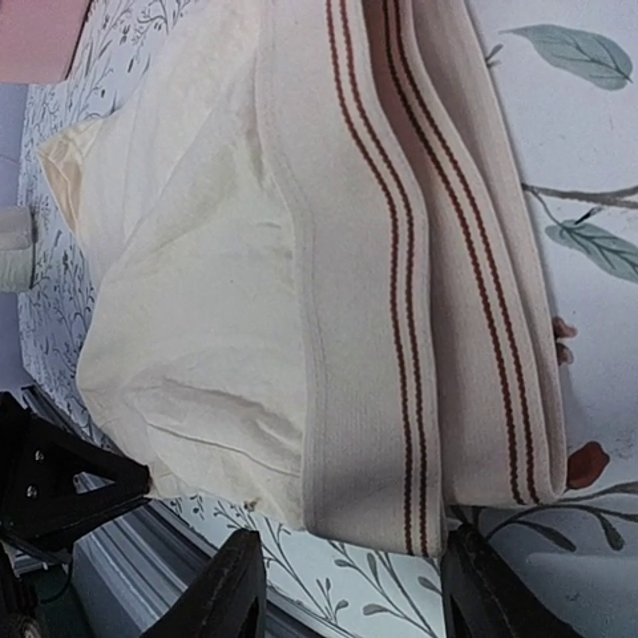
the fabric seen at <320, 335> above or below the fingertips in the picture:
above
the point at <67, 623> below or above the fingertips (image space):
below
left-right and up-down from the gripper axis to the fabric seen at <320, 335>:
left by 7 millimetres and up by 41 millimetres
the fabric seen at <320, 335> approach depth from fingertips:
26 millimetres
